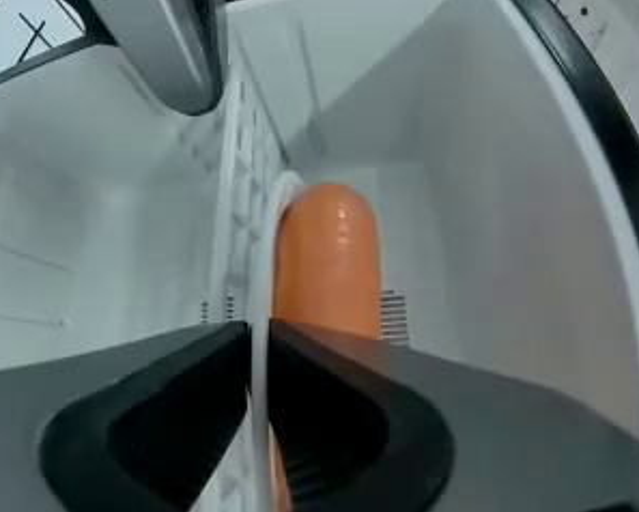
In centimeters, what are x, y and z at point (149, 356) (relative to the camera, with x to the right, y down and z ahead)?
(-4.3, 2.8, 7.9)

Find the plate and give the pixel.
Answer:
[257,265]

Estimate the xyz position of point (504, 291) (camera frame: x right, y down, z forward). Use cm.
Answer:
(11.3, 2.5, 19.8)

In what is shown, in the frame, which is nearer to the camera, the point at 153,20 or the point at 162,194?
the point at 153,20

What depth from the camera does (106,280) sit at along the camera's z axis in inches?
12.55

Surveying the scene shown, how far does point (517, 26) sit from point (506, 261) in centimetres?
12.9

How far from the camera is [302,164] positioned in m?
0.31

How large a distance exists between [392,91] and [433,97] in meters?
0.03

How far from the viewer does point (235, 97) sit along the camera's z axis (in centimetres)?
16.9

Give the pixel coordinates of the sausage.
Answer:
(330, 265)

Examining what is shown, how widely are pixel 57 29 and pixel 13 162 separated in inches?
10.09

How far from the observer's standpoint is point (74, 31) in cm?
32.1

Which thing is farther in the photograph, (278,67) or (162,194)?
(162,194)

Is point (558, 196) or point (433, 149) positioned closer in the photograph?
point (558, 196)

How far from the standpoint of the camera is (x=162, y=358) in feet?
0.26

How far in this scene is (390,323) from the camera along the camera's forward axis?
0.30 metres

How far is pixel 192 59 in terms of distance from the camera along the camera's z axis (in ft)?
0.35

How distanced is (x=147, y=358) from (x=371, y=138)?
26.1cm

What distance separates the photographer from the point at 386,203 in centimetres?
32.2
